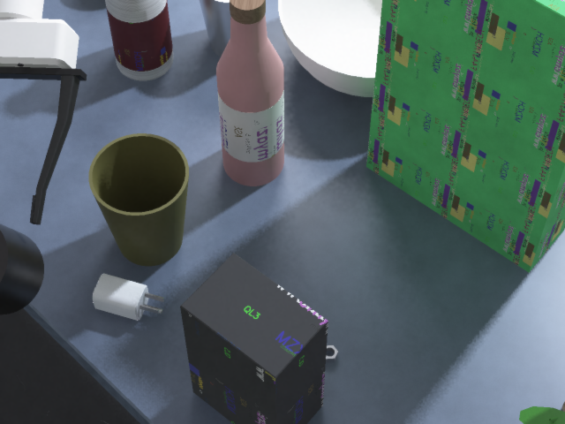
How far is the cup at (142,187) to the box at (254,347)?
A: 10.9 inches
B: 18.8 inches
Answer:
A
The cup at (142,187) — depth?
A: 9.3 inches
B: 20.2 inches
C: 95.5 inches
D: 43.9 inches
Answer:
D
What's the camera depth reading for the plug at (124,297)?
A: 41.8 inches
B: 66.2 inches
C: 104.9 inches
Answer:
A
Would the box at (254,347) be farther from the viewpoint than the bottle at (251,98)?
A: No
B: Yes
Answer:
A
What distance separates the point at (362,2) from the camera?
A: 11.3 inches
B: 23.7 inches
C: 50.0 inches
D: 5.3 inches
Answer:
C
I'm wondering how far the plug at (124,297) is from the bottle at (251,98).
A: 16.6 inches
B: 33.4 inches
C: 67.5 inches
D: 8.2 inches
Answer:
D
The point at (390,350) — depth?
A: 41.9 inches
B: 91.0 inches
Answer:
A
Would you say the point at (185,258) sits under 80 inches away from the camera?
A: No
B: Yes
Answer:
B
